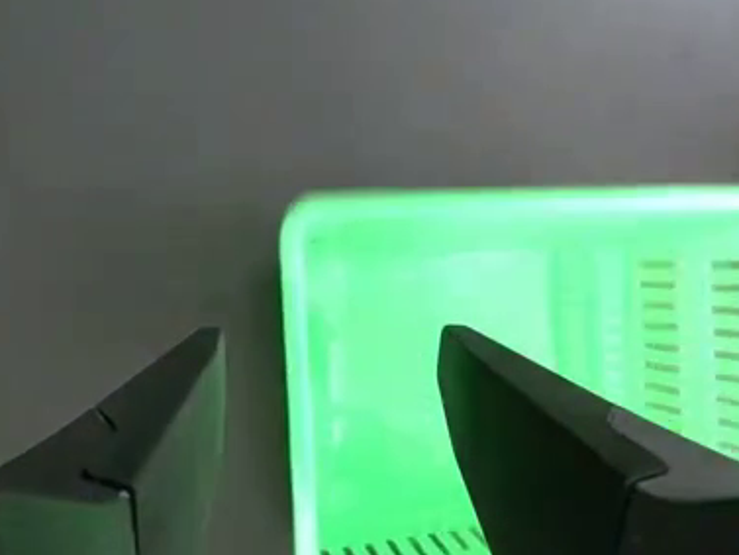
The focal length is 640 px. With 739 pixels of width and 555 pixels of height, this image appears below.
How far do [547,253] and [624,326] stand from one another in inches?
1.42

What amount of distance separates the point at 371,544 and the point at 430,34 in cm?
16.7

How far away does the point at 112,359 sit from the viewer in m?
0.179

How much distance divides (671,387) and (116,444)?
7.86 inches

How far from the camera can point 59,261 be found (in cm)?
17.3

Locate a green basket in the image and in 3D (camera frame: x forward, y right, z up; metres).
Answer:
(571,306), at (0.238, 0.071, -0.010)

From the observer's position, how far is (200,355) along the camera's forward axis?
0.295 ft

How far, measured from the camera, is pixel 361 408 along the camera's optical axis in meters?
0.210

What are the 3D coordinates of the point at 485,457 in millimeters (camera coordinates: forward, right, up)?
(94, 16, -25)

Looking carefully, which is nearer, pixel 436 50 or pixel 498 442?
pixel 498 442

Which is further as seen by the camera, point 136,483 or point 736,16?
point 736,16

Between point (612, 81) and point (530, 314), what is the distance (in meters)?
0.088

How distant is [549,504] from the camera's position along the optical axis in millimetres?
78

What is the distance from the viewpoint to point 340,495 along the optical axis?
208mm

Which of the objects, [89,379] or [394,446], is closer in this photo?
[89,379]

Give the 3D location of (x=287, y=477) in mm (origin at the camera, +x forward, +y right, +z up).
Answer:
(202, -26, -63)

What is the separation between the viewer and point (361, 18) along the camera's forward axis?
0.202 metres

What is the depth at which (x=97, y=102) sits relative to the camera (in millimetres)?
175
